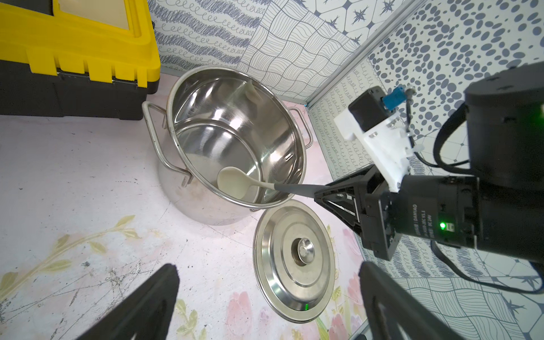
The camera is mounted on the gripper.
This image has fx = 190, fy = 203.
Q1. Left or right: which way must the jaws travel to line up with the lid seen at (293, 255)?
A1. right

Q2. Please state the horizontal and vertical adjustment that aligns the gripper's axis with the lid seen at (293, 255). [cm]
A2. right: 6.3 cm / down: 30.7 cm

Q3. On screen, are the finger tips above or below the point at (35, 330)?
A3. above

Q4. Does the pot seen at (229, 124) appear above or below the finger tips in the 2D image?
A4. above

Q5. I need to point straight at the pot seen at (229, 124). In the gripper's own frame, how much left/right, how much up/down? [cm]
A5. left: 10.2 cm / down: 4.9 cm

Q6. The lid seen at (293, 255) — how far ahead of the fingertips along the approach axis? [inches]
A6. 10.3 in

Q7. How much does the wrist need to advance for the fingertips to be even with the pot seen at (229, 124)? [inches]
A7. 17.1 in

